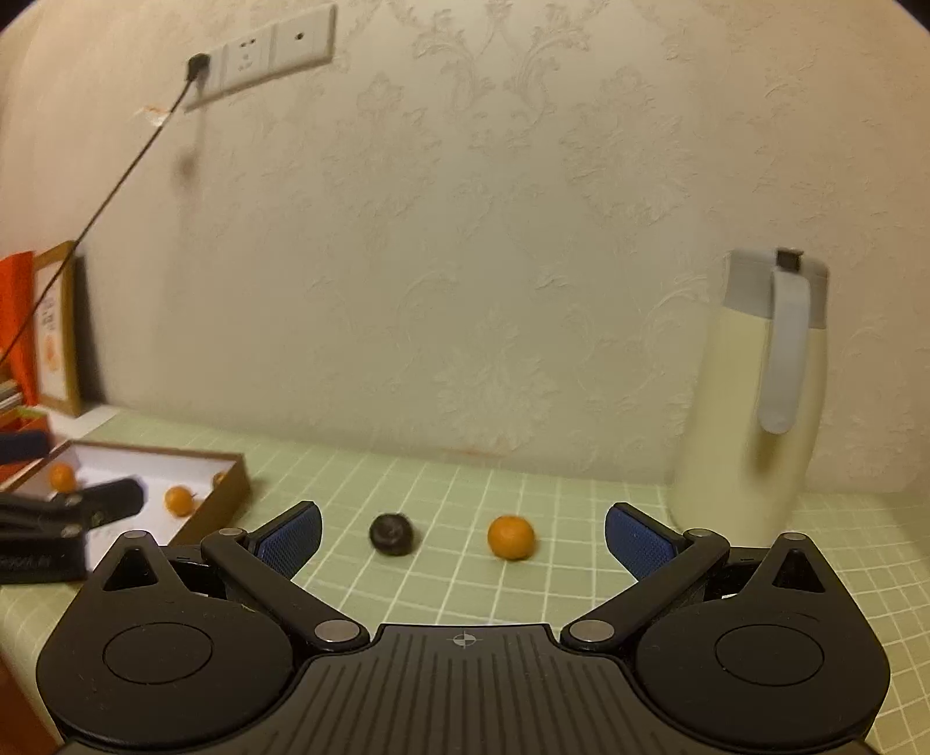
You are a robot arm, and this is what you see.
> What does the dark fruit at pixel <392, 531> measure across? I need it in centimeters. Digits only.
4.0
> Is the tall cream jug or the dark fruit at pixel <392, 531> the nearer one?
tall cream jug
